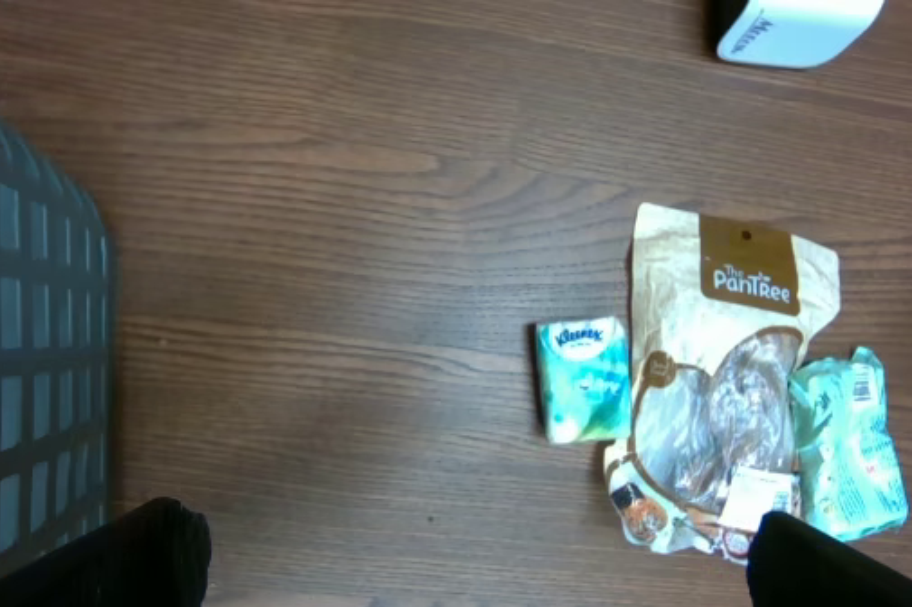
Input: Were the brown Pantree pouch exchanged with an item placed at the very middle of the picture, in which direction, left or right, would the item be carried?
A. right
B. left
Output: A
Input: In a list sorted by decreasing x-coordinate, would an object exactly at the image centre come after or before the brown Pantree pouch?
A. after
B. before
Output: A
